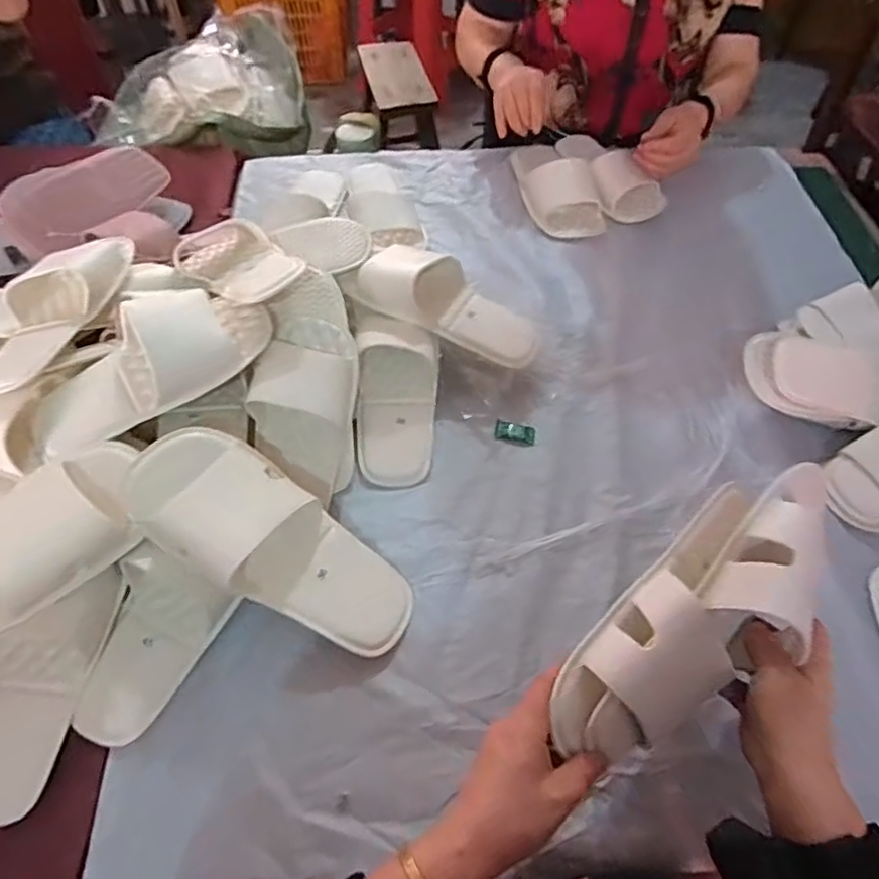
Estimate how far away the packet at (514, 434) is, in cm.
68.5
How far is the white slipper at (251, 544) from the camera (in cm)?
54.1
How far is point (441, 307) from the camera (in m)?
0.672
